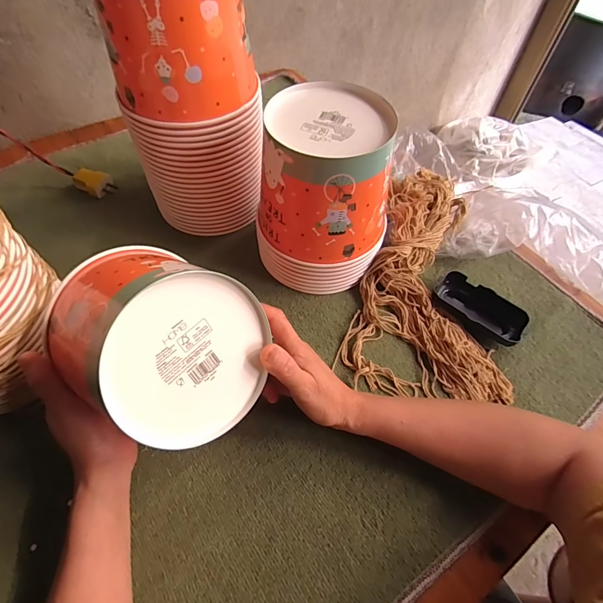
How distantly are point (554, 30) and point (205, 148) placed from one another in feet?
4.45

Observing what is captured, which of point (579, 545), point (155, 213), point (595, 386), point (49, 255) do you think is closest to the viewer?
point (579, 545)

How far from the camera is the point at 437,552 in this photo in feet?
1.09

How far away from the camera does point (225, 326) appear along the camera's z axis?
29.3 centimetres

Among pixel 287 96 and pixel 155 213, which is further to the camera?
pixel 155 213

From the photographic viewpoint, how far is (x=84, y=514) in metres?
0.29

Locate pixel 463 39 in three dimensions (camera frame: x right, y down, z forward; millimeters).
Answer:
(464, -752, 1056)

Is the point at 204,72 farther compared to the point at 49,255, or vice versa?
the point at 49,255

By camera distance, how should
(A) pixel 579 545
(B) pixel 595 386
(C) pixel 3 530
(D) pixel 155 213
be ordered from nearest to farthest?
1. (A) pixel 579 545
2. (C) pixel 3 530
3. (B) pixel 595 386
4. (D) pixel 155 213

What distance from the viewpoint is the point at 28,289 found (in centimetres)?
34.1

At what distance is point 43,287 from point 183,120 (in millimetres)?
221

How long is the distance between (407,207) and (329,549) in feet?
1.28

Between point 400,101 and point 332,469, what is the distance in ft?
3.64

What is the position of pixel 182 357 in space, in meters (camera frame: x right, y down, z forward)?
(-0.088, 0.041, 0.274)

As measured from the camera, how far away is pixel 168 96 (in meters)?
0.37

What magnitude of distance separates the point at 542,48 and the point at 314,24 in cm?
91.1

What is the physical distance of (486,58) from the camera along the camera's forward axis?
1175mm

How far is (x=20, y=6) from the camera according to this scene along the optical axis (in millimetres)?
520

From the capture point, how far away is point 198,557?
0.33 meters

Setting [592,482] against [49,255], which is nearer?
[592,482]

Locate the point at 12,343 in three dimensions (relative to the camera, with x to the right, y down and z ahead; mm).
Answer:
(-260, 38, 332)

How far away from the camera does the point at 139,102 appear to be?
1.248ft

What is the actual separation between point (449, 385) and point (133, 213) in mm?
485
